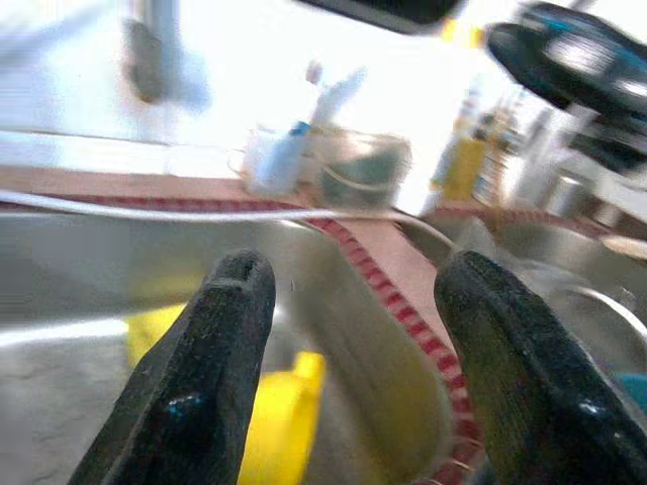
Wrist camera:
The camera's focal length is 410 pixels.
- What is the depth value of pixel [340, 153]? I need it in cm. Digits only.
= 43.4
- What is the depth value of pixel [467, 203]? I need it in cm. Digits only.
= 62.9
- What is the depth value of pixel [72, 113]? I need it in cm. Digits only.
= 40.4
